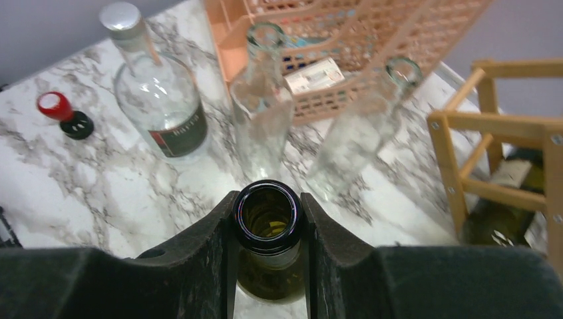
Query: Is the distance from the camera to the surface at x=327, y=144 greater than the distance to the surface at x=205, y=160?
Result: no
Query: Range to the surface at x=295, y=70?
Result: 47.9 centimeters
Query: Please tell me whether the surface at x=223, y=29 or the surface at x=23, y=146 is farther from the camera.
Result: the surface at x=223, y=29
